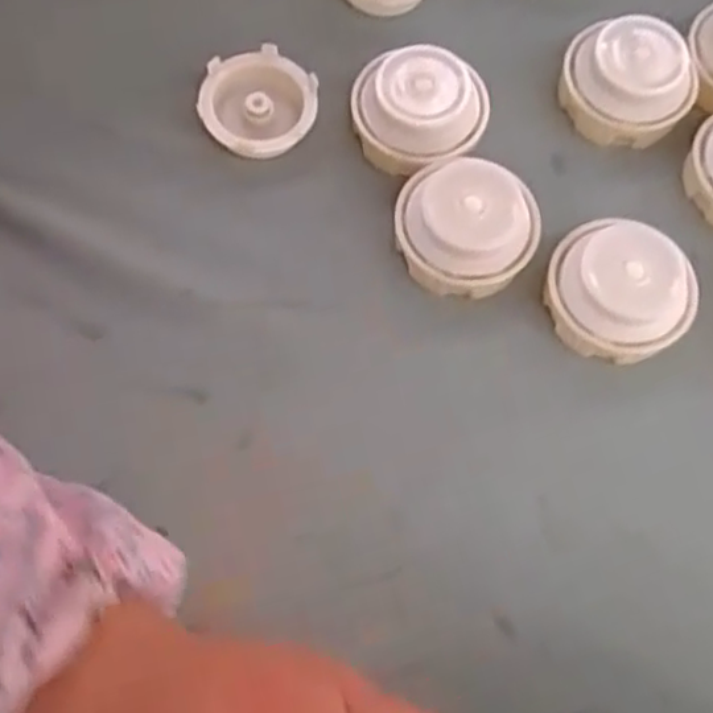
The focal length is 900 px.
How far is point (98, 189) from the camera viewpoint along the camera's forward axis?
16.37 inches

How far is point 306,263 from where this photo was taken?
0.415m

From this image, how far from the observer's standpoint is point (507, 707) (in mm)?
349

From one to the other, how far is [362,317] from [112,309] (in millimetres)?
111

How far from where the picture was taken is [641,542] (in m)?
0.377

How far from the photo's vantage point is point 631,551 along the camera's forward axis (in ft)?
1.232

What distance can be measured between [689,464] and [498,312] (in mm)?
105

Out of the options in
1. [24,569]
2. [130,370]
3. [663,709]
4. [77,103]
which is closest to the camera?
[24,569]

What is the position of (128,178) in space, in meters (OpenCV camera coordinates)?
(-0.106, -0.082, 0.418)

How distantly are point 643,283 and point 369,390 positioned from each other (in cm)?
12.5

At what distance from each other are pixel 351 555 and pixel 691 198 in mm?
238

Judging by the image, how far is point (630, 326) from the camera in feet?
1.269

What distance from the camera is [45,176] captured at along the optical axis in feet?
1.360

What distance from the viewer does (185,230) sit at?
16.30 inches

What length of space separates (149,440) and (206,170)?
5.26 inches

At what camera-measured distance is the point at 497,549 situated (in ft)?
1.217

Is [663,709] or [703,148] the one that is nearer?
[663,709]

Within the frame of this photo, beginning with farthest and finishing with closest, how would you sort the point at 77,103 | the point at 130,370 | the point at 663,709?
the point at 77,103, the point at 130,370, the point at 663,709

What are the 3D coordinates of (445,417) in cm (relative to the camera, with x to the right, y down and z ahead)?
(3.9, 2.7, 39.2)

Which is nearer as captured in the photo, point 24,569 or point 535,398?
point 24,569

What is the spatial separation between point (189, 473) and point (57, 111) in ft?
0.616

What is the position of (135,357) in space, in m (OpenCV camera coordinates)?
(-0.096, 0.000, 0.390)
